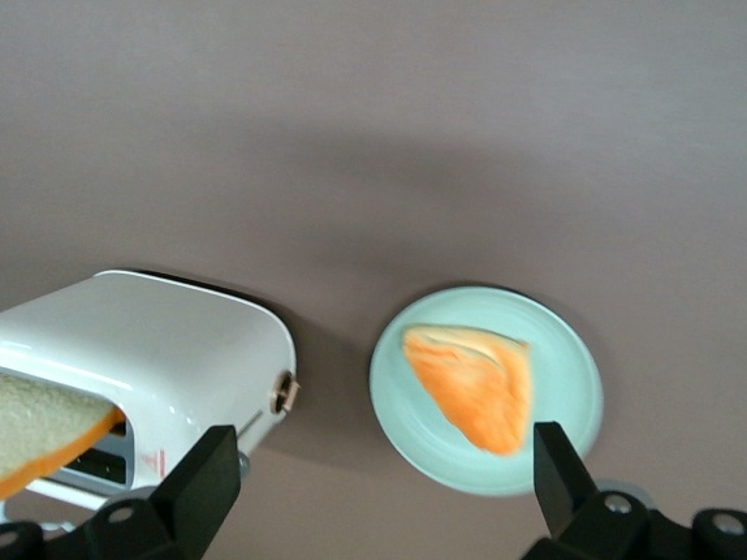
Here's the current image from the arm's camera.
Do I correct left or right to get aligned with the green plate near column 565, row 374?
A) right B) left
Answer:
A
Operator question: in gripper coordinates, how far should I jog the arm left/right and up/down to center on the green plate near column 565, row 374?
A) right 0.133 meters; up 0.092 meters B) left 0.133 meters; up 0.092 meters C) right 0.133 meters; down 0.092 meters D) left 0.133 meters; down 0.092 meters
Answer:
C
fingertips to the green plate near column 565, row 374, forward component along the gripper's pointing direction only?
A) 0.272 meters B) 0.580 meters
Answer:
A
